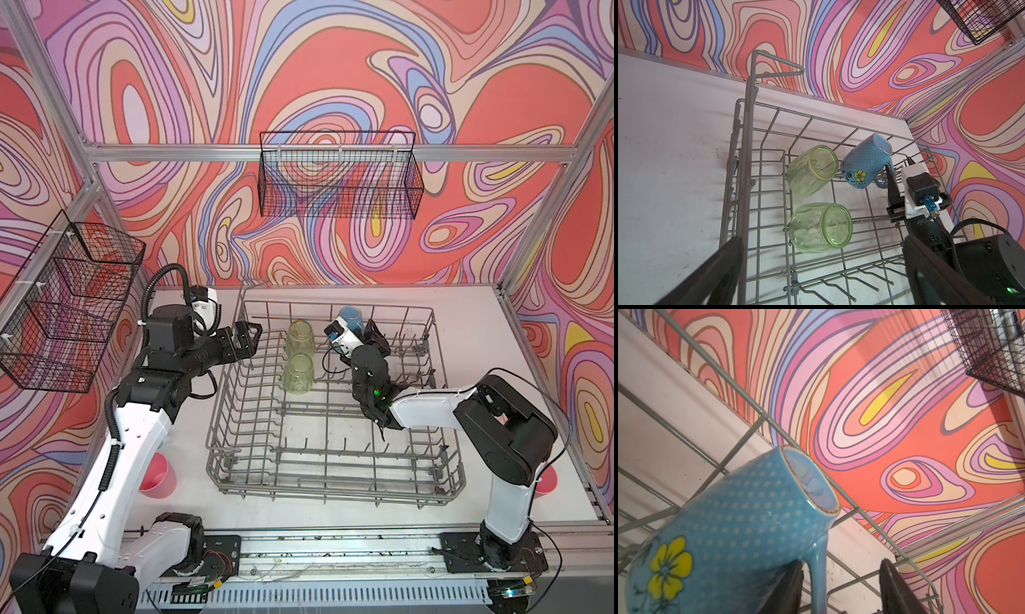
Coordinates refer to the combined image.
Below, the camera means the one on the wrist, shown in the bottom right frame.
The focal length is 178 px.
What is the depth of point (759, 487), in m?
0.08
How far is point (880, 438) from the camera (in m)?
0.43
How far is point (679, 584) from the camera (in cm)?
8.1
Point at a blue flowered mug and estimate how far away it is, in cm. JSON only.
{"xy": [737, 524], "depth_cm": 8.1}
